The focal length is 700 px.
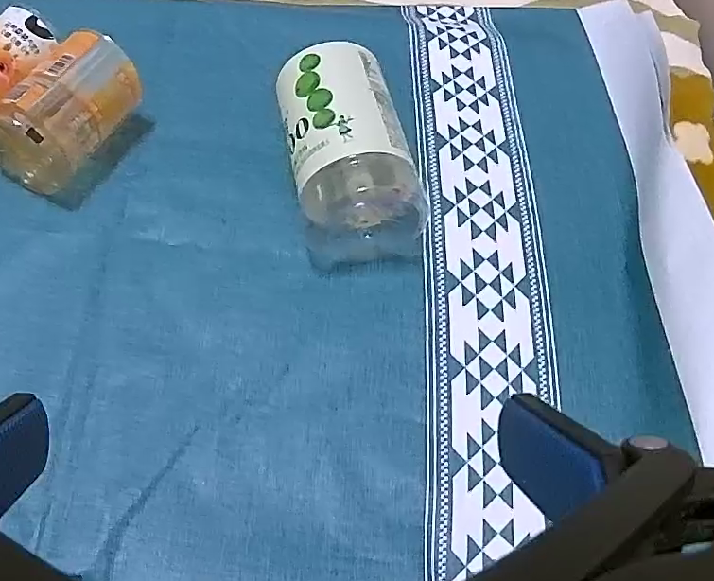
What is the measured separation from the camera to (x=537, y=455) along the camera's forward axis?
12.5cm

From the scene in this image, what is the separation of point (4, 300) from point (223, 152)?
0.153 meters

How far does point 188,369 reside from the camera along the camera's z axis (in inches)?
13.18

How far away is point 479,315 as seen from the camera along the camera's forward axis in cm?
37.2

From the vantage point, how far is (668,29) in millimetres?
747

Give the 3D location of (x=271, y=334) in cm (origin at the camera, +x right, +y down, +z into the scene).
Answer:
(-4.2, 2.2, 35.1)

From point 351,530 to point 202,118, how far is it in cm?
25.7

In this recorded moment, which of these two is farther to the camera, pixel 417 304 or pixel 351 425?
pixel 417 304

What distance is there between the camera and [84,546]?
28.3 centimetres

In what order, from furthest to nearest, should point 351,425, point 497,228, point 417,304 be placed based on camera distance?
point 497,228
point 417,304
point 351,425

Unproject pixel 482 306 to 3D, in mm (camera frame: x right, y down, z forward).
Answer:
(68, 9, 375)

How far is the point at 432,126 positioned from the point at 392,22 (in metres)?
0.104

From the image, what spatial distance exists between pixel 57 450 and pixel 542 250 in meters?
0.281

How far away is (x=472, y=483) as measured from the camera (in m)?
0.326

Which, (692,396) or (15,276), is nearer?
(692,396)

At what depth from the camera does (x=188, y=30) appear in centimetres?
45.7

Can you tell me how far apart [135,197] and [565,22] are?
0.360 metres

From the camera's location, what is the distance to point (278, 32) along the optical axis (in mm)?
466

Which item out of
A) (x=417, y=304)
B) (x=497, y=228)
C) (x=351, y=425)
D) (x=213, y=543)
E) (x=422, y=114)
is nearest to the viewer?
(x=213, y=543)

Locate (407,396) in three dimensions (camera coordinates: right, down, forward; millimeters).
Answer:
(25, 52, 344)

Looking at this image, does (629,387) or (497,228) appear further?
(497,228)

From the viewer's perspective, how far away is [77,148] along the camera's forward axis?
350mm

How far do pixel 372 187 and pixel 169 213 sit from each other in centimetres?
11.6
